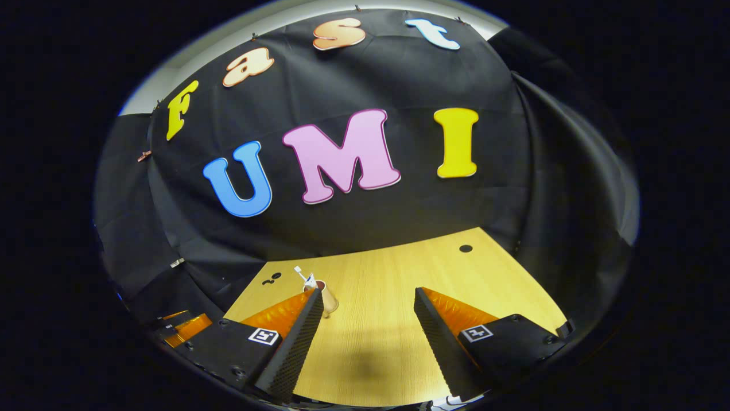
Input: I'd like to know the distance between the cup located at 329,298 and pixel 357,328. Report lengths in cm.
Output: 13.5
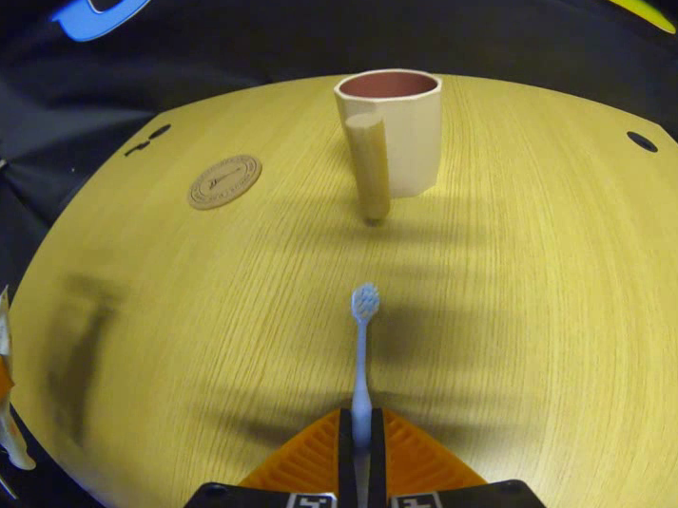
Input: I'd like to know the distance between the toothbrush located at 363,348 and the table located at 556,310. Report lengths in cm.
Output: 13.0
